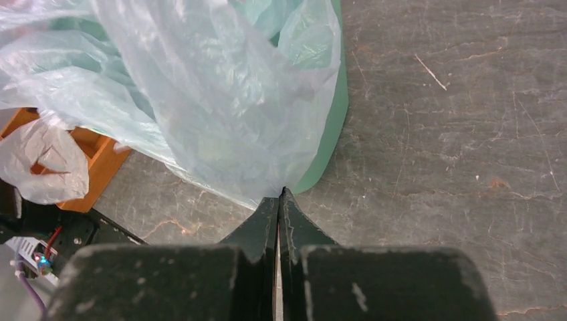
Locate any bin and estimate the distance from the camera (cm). (332,133), 37.2 cm
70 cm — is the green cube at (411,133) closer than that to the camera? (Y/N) I don't see any green cube in this image.
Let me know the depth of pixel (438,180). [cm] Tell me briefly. Estimated at 35.3 cm.
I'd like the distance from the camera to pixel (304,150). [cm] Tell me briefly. 15.5 cm.
